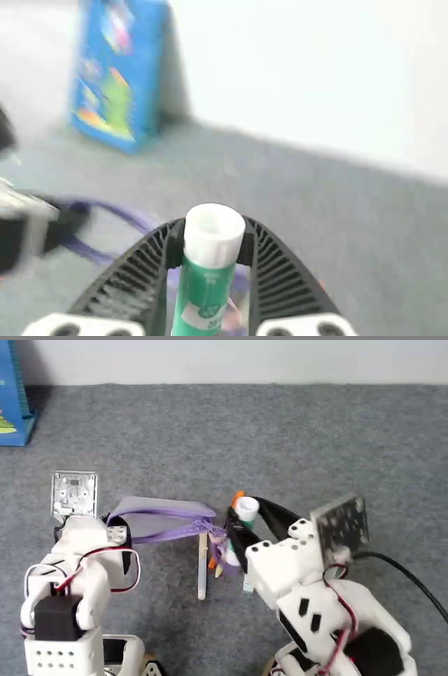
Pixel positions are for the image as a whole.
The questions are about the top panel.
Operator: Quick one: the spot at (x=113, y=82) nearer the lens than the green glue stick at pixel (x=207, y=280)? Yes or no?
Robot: No.
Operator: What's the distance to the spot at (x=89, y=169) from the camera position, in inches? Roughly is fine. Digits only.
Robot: 23
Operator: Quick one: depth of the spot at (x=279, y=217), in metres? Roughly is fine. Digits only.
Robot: 0.45
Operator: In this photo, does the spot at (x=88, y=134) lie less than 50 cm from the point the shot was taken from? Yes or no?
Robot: No.
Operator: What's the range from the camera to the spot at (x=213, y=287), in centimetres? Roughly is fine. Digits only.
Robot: 12
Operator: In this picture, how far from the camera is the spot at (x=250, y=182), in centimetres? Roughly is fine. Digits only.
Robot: 51
